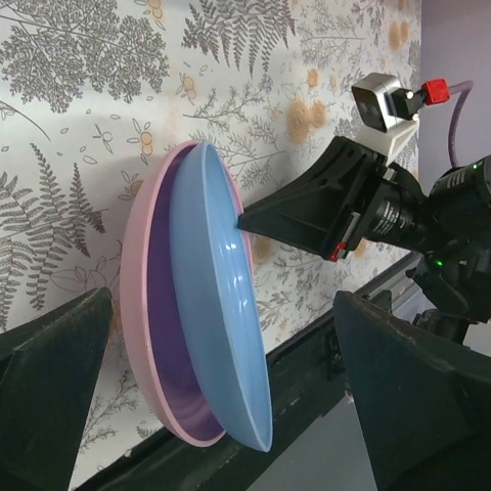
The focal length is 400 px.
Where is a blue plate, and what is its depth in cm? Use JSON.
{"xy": [214, 283], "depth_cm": 17.4}
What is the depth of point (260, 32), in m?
0.365
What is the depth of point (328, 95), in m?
0.460
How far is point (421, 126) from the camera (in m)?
0.709
